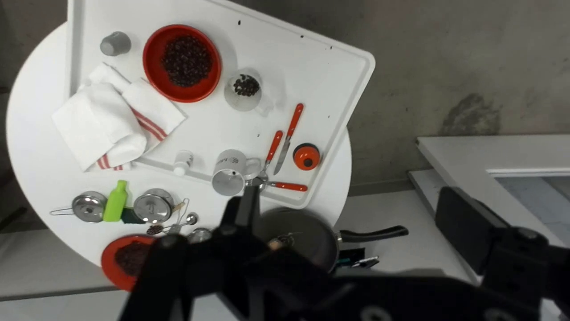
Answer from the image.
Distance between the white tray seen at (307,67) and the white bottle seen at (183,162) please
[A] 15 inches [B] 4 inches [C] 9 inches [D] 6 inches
A
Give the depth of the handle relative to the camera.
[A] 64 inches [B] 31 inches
B
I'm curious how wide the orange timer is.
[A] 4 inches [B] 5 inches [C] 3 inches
C
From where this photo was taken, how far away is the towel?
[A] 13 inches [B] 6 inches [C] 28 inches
C
